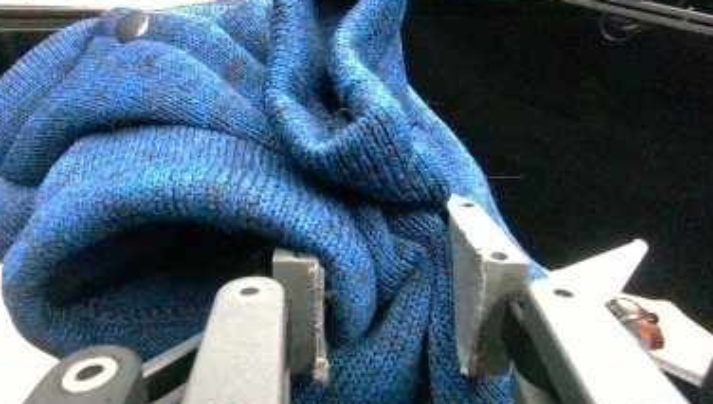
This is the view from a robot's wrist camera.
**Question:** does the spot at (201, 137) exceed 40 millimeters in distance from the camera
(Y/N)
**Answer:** Y

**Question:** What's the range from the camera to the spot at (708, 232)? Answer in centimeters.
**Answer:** 117.1 centimeters, roughly.

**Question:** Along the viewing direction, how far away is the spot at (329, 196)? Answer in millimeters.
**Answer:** Estimated at 90 millimeters.

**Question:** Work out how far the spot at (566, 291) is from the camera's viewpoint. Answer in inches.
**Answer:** 2.9 inches.

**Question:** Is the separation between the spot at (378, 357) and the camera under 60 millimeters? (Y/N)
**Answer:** N

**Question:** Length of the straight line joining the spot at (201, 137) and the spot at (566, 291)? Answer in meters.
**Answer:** I get 0.077 meters.

